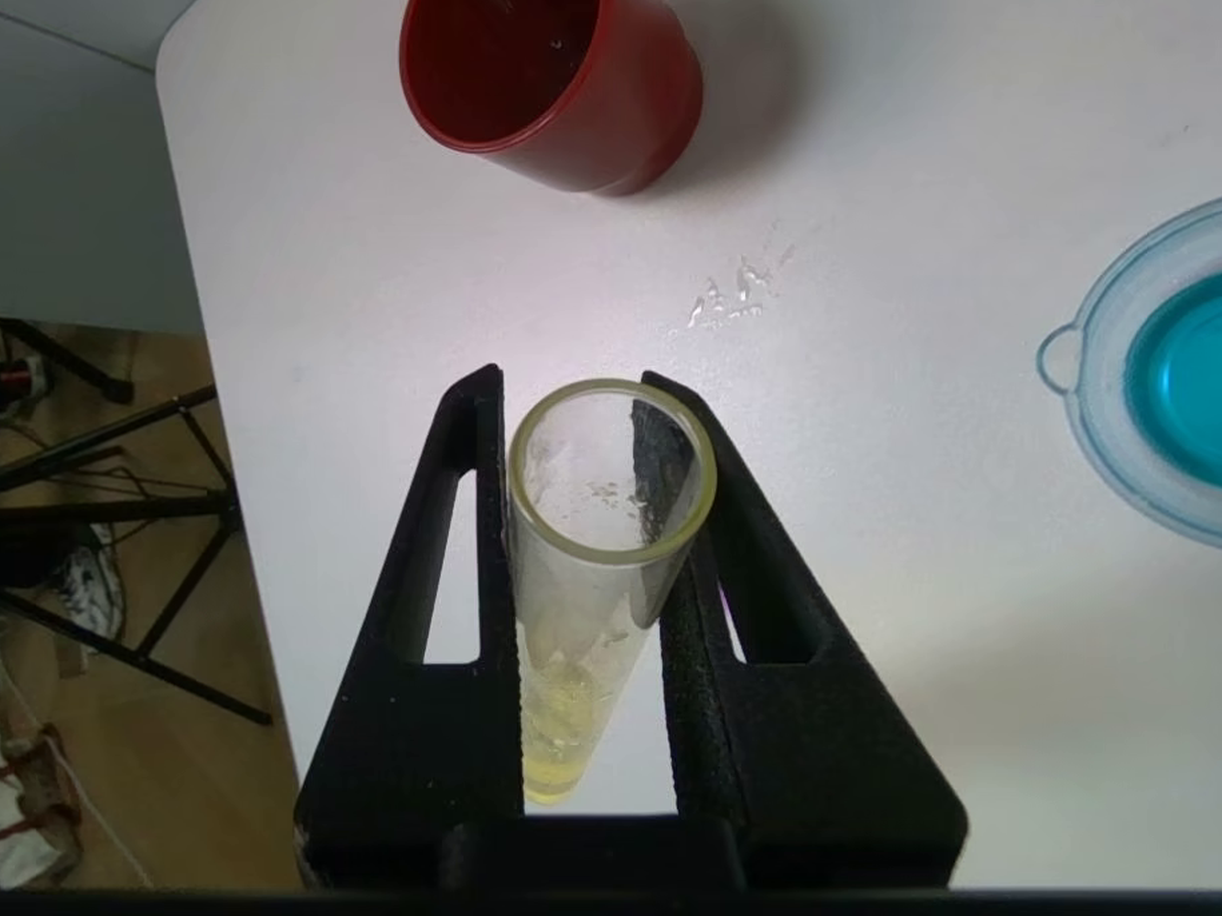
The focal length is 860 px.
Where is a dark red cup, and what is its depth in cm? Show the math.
Location: (521, 56)
Edges: (401, 74), (700, 74)
Apparent size = 700 - 401 = 299 px
Real size: about 11.0 cm
Depth = focal length * real size / apparent size = 860 * 11.0 / 299 = 31.6 cm
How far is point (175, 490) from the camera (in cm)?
179.4
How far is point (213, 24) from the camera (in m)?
0.508
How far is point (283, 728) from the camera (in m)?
1.618
